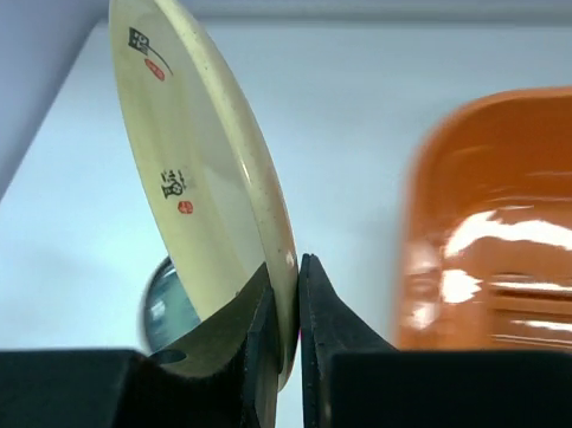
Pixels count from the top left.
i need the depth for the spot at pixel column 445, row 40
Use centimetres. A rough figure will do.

54 cm

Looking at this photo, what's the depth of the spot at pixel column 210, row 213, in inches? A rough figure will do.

9 in

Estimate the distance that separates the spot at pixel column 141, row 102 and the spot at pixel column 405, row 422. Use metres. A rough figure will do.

0.21 m

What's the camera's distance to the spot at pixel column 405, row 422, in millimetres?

30 mm

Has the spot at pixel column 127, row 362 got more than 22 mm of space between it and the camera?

yes

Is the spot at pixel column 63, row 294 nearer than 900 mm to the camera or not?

yes

